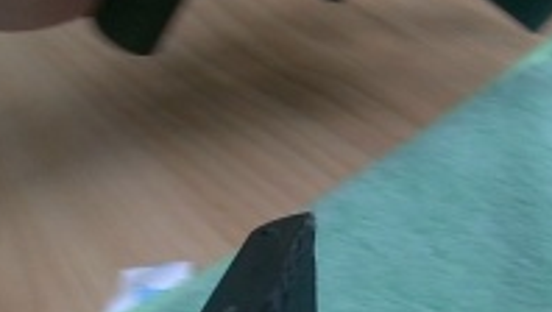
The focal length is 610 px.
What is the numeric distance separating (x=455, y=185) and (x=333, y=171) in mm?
41

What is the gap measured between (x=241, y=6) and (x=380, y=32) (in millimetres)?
67

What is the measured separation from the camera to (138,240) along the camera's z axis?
19.4 cm

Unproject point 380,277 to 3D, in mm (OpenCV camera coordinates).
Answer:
(29, 34, 167)

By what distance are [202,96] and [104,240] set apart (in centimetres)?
7.1

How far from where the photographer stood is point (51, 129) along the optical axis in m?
0.242

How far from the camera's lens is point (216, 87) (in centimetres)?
24.5

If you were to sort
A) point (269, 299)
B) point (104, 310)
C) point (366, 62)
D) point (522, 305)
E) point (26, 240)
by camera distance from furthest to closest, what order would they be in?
point (366, 62)
point (26, 240)
point (104, 310)
point (522, 305)
point (269, 299)

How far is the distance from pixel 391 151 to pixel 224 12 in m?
0.119

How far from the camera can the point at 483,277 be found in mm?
160

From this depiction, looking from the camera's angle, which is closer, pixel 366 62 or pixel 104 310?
pixel 104 310

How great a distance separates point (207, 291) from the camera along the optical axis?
17.5cm

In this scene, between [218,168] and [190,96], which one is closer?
[218,168]

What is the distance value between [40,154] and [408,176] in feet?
0.425

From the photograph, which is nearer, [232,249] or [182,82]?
[232,249]

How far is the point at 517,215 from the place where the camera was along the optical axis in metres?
0.173

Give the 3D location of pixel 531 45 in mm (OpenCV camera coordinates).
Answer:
(101, -45, 233)

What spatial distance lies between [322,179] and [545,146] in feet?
0.248

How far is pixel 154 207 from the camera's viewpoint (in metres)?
0.203

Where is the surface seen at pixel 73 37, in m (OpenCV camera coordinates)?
(-0.084, -0.049, 0.287)

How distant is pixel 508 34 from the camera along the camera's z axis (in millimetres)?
240

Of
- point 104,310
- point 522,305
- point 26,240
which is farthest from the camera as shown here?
point 26,240

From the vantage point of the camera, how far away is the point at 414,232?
17.6 centimetres
